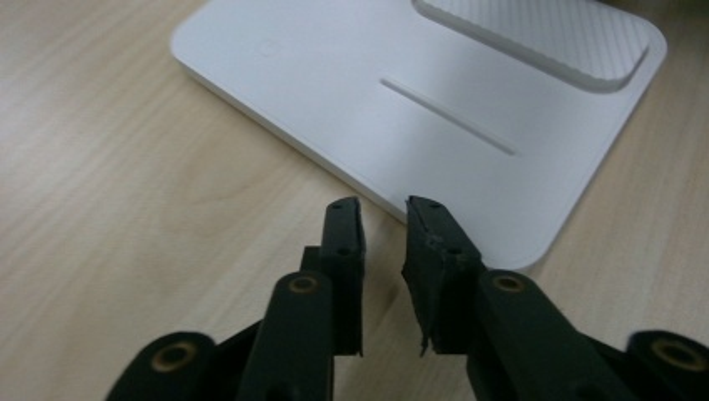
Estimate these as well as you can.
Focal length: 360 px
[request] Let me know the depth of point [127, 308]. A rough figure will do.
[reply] 12 centimetres
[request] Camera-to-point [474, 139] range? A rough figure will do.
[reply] 13 centimetres
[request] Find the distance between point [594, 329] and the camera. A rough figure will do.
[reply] 11 centimetres
